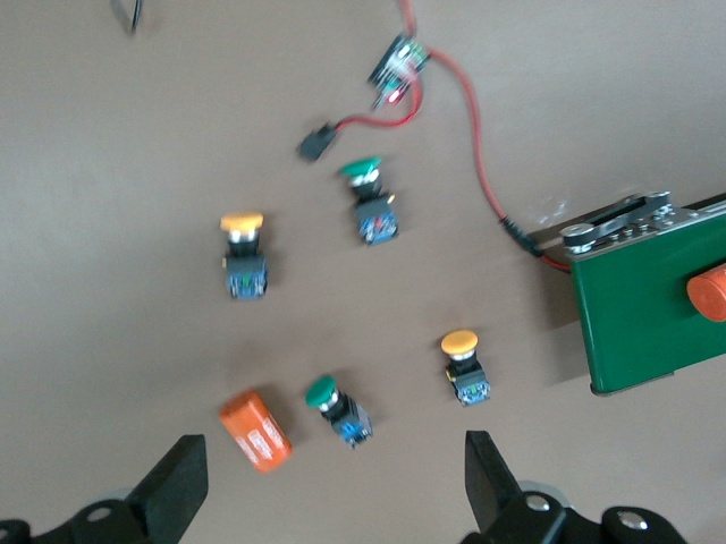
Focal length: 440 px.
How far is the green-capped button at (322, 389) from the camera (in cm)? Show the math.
True size ≈ 3.9 cm
Endpoints: (307, 405), (334, 378)
Apparent size = √((334 − 307)² + (405 − 378)²) = 38 px
Depth = focal length × true size ÷ apparent size = 440 × 3.9 ÷ 38 = 45.2 cm
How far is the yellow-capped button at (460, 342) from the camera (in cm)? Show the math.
True size ≈ 3.7 cm
Endpoints: (441, 342), (477, 342)
Apparent size = 477 − 441 = 36 px
Depth = focal length × true size ÷ apparent size = 440 × 3.7 ÷ 36 = 45.2 cm
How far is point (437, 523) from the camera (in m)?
0.56
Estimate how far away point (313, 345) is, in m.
0.48
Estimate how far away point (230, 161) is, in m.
0.42
